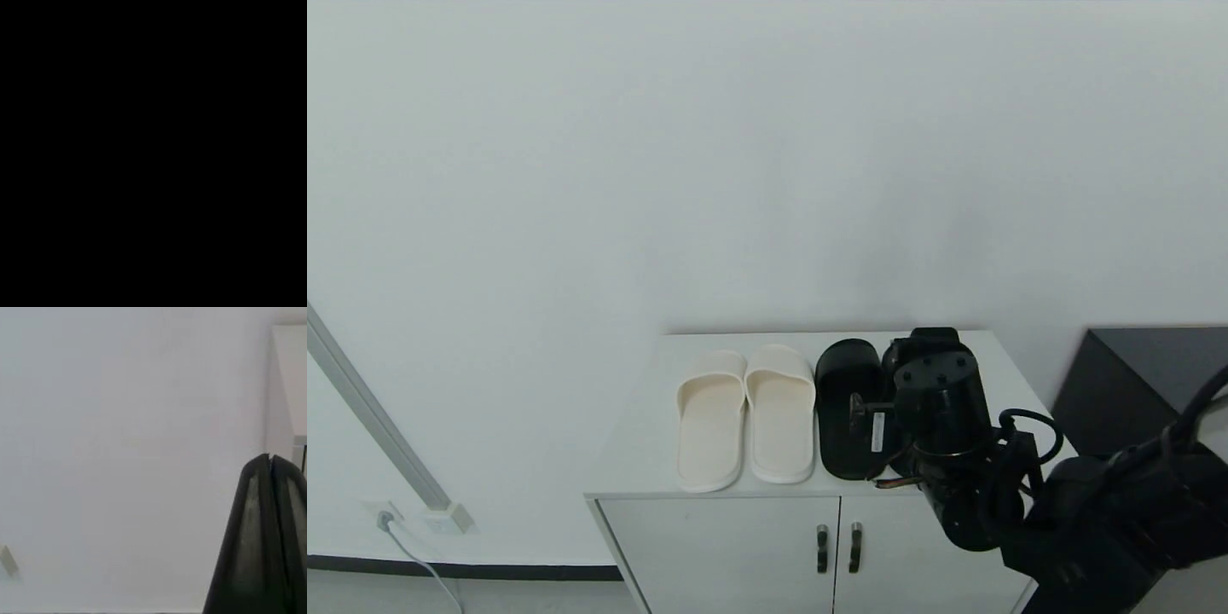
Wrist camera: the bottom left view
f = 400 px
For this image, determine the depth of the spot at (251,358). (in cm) 44.2 centimetres
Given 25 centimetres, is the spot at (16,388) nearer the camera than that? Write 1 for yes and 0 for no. 0
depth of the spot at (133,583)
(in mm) 696 millimetres
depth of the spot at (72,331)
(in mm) 461 millimetres
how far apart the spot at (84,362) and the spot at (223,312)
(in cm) 16.4 centimetres
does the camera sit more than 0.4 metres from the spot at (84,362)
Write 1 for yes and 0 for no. 1
